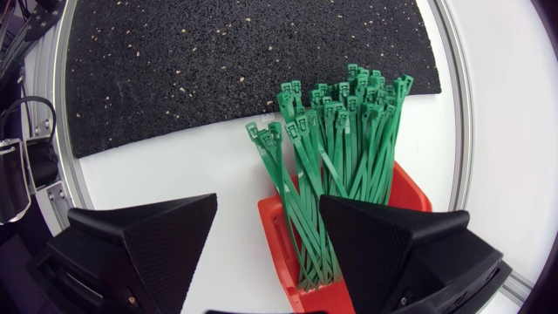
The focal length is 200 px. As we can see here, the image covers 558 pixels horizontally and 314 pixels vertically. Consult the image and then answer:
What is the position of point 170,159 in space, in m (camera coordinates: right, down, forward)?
(-0.114, 0.014, 0.204)

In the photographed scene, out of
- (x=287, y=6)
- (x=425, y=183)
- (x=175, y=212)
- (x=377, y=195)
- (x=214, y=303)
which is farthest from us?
(x=425, y=183)

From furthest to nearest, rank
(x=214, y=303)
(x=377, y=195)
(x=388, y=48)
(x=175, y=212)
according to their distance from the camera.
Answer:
(x=214, y=303) > (x=388, y=48) > (x=377, y=195) > (x=175, y=212)

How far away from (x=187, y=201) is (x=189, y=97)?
146 millimetres

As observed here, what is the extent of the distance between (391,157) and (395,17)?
0.23 meters

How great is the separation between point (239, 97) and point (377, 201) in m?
0.17

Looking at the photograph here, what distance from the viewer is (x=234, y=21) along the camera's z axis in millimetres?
185

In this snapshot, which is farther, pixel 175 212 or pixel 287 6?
pixel 287 6

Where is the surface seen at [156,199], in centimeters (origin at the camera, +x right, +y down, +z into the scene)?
(-14.0, 6.4, 20.9)

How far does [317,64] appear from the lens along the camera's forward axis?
0.677 ft

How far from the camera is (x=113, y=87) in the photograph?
0.566 feet

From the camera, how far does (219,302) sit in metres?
0.25

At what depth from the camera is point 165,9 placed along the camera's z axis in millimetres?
168

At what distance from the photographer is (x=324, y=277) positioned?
22.0cm

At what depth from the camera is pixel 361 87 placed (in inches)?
4.98

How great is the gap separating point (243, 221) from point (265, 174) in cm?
6.7

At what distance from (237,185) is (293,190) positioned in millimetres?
87

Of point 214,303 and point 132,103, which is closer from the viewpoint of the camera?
point 132,103

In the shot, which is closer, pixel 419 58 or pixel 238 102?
pixel 238 102

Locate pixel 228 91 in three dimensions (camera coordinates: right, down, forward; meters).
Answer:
(-0.043, -0.058, 0.197)

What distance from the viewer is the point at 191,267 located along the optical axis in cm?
7.4

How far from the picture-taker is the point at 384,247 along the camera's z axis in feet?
0.17
